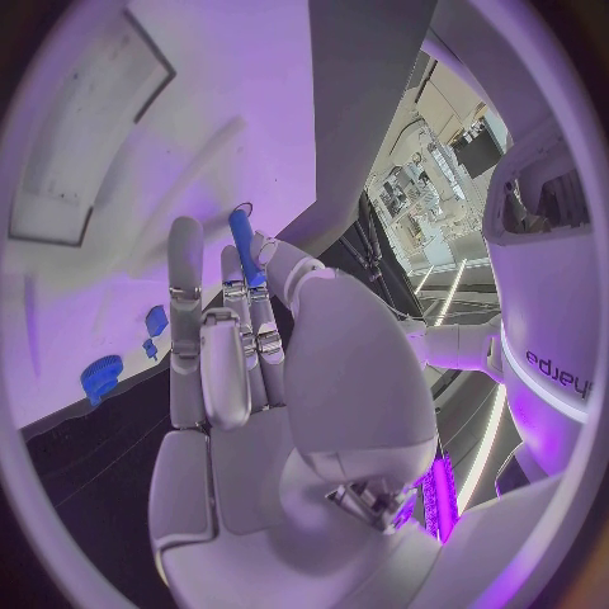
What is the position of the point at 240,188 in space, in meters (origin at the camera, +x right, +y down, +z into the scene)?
(-0.044, -0.071, 0.115)

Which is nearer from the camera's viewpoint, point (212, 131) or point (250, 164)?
point (212, 131)

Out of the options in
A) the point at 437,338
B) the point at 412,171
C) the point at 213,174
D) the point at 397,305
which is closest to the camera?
the point at 213,174

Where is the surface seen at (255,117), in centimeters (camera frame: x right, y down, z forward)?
(-2.5, -8.8, 7.5)

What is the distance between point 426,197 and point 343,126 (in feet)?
11.526

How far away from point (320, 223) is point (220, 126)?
0.971 feet

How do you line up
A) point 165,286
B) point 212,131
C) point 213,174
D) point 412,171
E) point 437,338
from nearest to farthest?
point 212,131
point 213,174
point 165,286
point 437,338
point 412,171

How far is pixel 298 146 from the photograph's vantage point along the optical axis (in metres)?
0.120

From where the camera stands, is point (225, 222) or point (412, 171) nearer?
point (225, 222)

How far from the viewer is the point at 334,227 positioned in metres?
0.452

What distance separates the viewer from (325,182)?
0.668ft

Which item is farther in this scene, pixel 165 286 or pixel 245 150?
pixel 165 286

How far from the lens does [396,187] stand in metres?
2.611

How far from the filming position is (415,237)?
2.723 meters

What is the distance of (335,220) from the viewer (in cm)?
39.5

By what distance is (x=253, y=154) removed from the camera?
9.7 cm

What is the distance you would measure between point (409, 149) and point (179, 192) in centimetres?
280.4

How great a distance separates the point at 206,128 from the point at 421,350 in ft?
1.679

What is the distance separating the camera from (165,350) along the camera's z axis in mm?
262

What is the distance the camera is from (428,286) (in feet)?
11.835

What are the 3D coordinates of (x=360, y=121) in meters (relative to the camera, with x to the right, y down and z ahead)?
(0.067, -0.157, 0.135)

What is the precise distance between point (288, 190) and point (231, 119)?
0.338 ft

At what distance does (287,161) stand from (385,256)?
1412 millimetres
